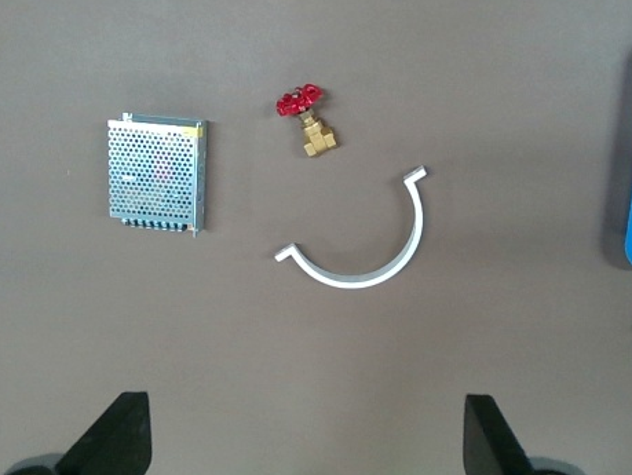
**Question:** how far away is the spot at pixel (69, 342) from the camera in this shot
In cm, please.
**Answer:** Roughly 70.4cm

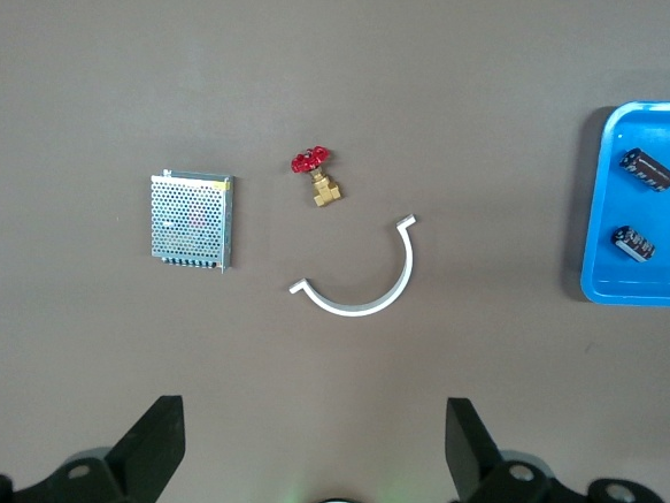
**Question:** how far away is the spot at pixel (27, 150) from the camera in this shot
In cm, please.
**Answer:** Roughly 62.4cm

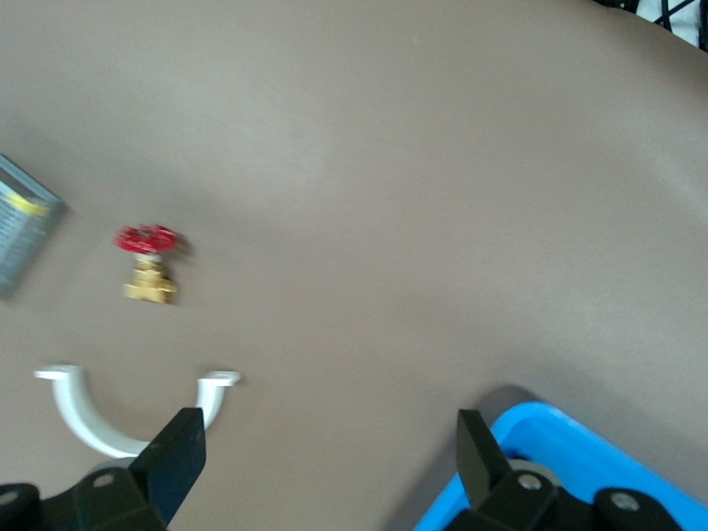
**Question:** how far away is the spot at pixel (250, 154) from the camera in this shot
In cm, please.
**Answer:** Roughly 41.8cm

